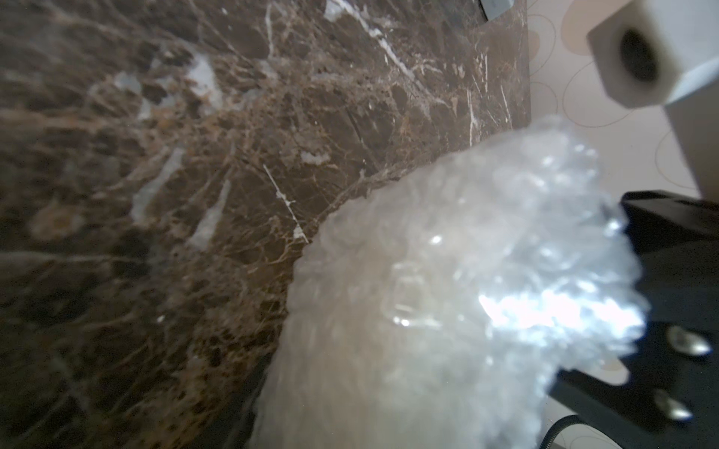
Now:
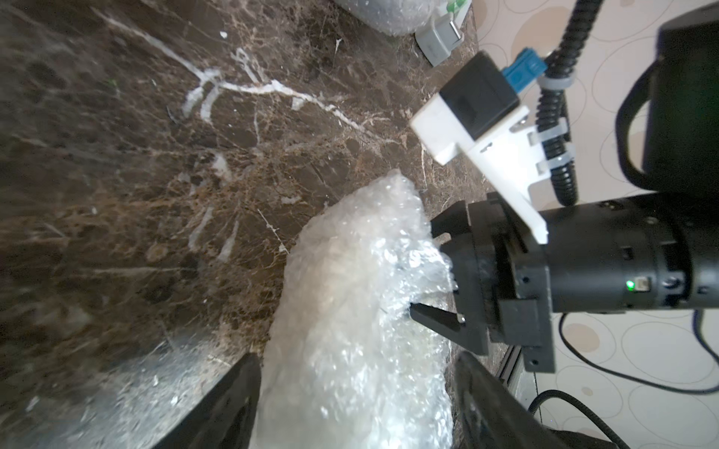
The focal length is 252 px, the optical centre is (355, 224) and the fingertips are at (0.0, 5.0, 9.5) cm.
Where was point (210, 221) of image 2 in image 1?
[177, 174]
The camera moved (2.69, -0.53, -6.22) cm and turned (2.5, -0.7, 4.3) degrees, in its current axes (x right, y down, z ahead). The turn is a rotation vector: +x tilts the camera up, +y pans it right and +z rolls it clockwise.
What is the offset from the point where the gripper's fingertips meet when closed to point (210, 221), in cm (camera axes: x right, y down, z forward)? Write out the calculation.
In image 1: (177, 174)
Lens distortion: small
Without the rotation = (177, 174) rotated by (-2.5, 0.7, -4.3) degrees = (180, 199)
Shift in x = 180 − 210 = -30 px
Pixels from centre = 180 − 355 = -175 px
Depth = (focal length × move right − pixels from centre × move ahead) ÷ shift = (252 × 2.69 − (-175) × (-6.22)) ÷ (-30) = (677.88 − 1088.5) ÷ (-30) = -410.62 ÷ (-30) = 13.7 cm
Right of the camera = (x − centre x) × depth ÷ focal length = (210 − 355) × 13.7 ÷ 252 = -7.9 cm
Down from the camera = (y − centre y) × depth ÷ focal length = (221 − 224) × 13.7 ÷ 252 = -0.2 cm
From the fingertips = (right, down, depth) − fingertips = (-7.9, -0.2, 13.7) − (0.0, 5.0, 9.5) = (-7.9, -5.2, 4.2) cm
Between the fingers? no
